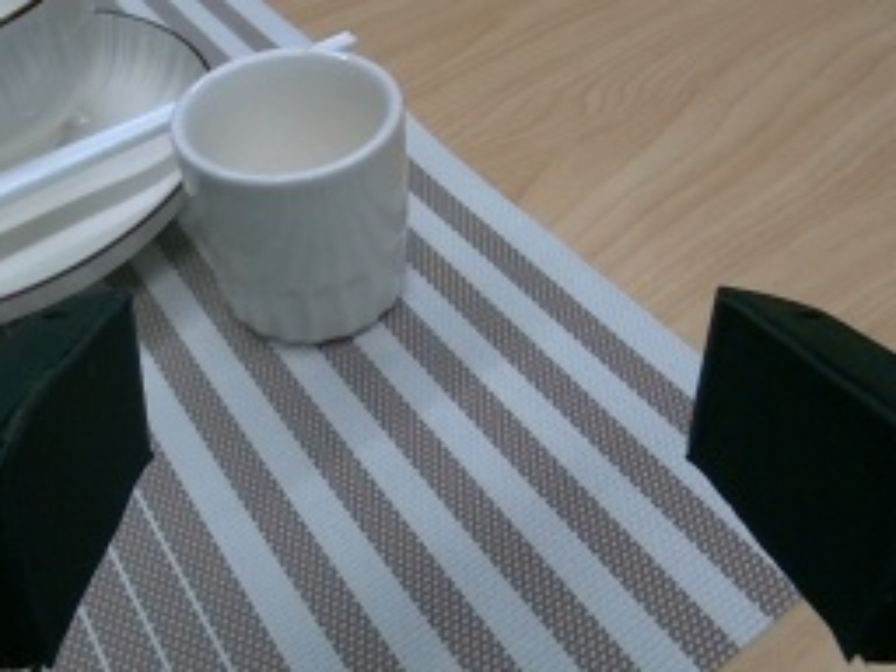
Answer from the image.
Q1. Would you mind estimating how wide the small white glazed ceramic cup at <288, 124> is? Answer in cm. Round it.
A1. Roughly 6 cm

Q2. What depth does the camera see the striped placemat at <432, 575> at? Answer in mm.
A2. Roughly 196 mm

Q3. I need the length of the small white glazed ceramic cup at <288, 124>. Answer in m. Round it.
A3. Roughly 0.09 m

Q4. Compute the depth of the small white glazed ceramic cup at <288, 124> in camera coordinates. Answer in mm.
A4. Roughly 242 mm

